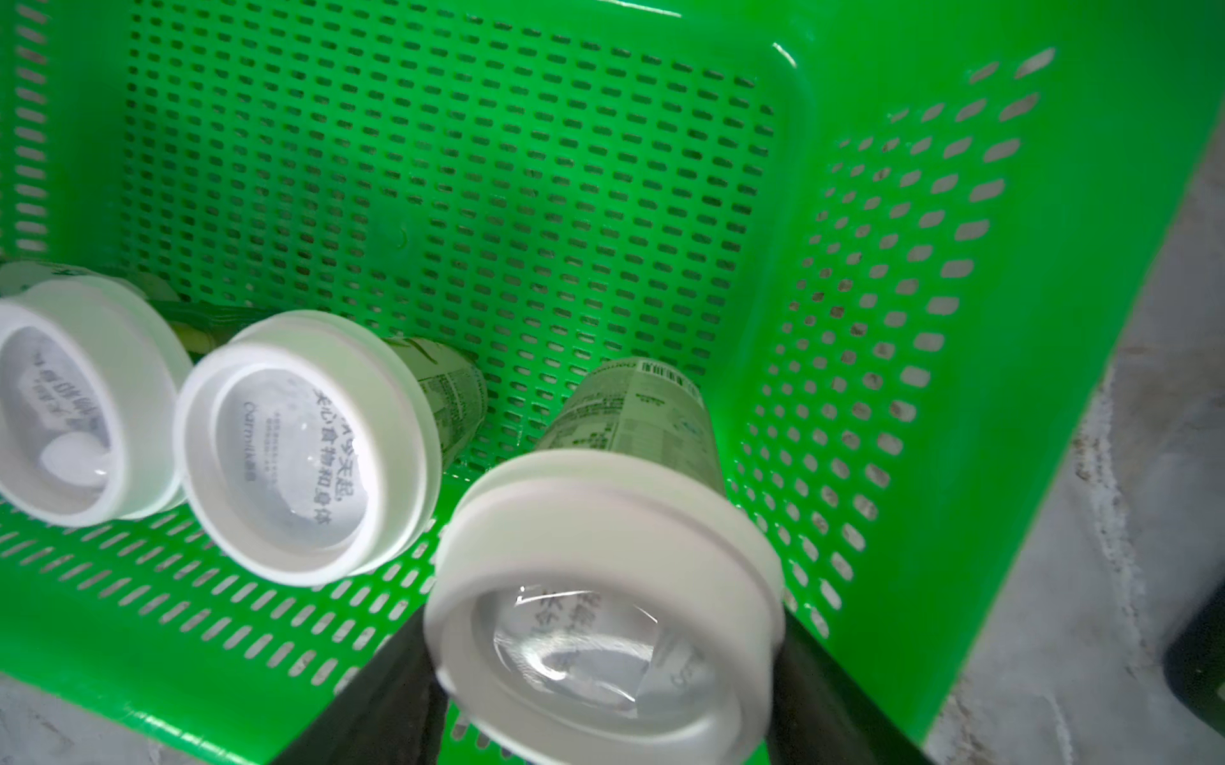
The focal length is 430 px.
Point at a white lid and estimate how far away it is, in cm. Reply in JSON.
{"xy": [601, 535], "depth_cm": 6.5}
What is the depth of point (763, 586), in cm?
7.0
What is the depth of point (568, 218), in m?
0.171
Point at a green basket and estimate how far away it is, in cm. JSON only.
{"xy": [848, 205], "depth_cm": 13.0}
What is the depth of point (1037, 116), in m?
0.079
